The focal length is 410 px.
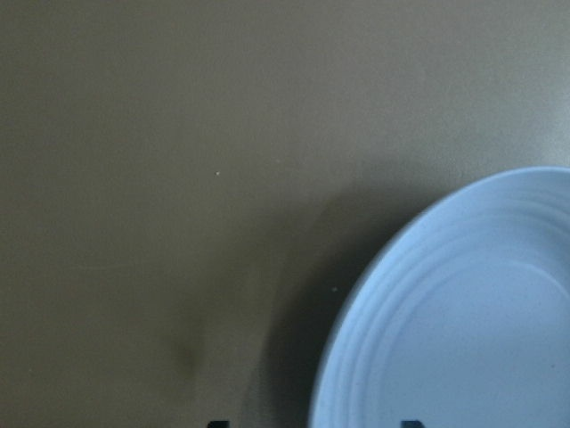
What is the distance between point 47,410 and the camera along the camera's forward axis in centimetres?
15.3

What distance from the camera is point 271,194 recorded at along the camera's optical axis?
0.176 m

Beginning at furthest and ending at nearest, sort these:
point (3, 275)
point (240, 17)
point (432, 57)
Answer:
point (432, 57)
point (240, 17)
point (3, 275)

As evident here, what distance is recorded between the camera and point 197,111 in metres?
0.166

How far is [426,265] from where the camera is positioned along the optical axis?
0.186 meters

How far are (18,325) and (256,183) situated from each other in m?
0.103

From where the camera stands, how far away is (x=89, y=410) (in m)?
0.157

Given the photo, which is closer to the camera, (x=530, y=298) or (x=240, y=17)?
(x=240, y=17)

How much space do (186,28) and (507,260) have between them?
0.183m

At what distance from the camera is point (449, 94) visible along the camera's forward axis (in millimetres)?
200

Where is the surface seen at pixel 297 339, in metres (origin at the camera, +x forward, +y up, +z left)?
(0.181, -0.054, -0.005)

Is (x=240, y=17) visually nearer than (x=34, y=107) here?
No

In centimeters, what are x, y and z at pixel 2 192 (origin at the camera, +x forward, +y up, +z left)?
(14.7, 0.9, 10.1)

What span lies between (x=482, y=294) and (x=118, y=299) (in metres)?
0.167

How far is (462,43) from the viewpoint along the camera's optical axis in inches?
7.94

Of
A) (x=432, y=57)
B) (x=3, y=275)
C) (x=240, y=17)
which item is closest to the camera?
(x=3, y=275)

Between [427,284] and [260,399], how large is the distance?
0.090 m

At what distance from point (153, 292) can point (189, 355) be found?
0.030m

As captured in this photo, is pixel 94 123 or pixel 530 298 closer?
pixel 94 123

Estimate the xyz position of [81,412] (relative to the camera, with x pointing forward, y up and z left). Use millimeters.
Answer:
(157, -74, 77)

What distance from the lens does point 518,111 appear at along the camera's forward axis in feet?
0.698

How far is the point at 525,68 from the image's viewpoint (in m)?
0.213

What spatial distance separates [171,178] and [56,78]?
5.4cm
